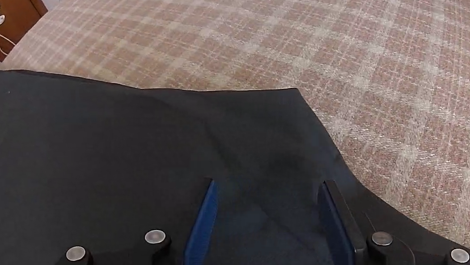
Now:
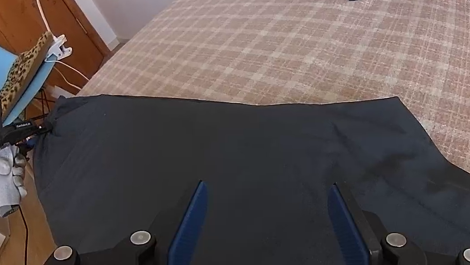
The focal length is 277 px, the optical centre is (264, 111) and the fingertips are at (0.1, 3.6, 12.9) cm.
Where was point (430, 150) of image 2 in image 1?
[337, 166]
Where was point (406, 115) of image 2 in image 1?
[306, 112]
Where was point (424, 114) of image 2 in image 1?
[339, 111]
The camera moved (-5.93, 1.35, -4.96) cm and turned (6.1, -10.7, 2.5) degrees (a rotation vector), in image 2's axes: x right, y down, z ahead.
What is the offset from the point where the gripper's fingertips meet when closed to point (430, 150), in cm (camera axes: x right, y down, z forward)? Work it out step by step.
Match in image 1: (337, 166)
Lens distortion: large, but it mostly cancels out here
Without the rotation = (337, 166) rotated by (-6.1, 10.7, -2.5) degrees = (402, 198)
Shift in y = 198 - 150 = 48 px
Pixels from centre = 198 - 111 = 87 px
Depth = (focal length × move down - pixels from centre × move ahead) / shift = (277 × 1.35 - 87 × (-4.96)) / 48 = (373.95 - (-431.52)) / 48 = 805.47 / 48 = 16.8 cm
Right of the camera ≈ 11.6 cm
Down from the camera ≈ 2.8 cm
From the fingertips = (right, down, depth) - fingertips = (11.6, 2.8, 16.8) - (0.1, 3.6, 12.9) = (11.5, -0.8, 3.9) cm
Between the fingers? no
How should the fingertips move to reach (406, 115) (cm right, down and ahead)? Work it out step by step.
Match in image 1: (306, 112)
Lens distortion: too large to triangulate
Depth ≈ 19.3 cm
Right of the camera ≈ 10.9 cm
Down from the camera ≈ 0.3 cm
From the fingertips = (right, down, depth) - fingertips = (10.9, 0.3, 19.3) - (0.1, 3.6, 12.9) = (10.8, -3.3, 6.4) cm
Between the fingers? no
